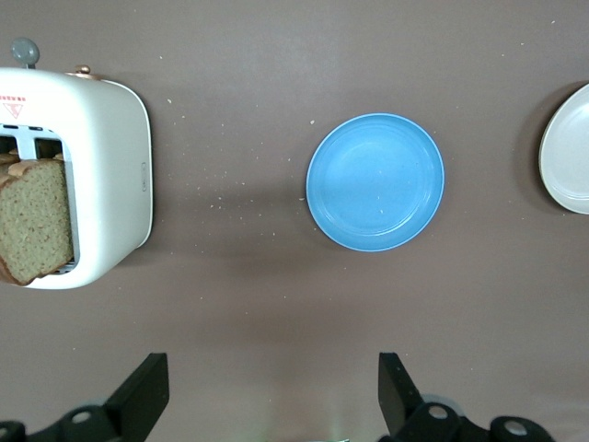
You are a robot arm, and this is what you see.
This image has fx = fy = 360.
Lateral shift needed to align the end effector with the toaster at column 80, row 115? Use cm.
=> left by 19.6 cm
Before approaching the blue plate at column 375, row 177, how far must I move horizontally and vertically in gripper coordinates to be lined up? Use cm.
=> right by 12.2 cm, up by 10.0 cm
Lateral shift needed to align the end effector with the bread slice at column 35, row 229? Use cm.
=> left by 23.3 cm
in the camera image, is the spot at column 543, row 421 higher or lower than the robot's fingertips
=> lower
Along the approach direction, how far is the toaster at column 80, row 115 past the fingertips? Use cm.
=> 18.4 cm
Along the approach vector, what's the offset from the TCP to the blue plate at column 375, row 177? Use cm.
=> 36.6 cm
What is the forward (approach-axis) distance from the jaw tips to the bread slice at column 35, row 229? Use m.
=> 0.168 m
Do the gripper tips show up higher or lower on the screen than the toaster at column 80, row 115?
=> lower
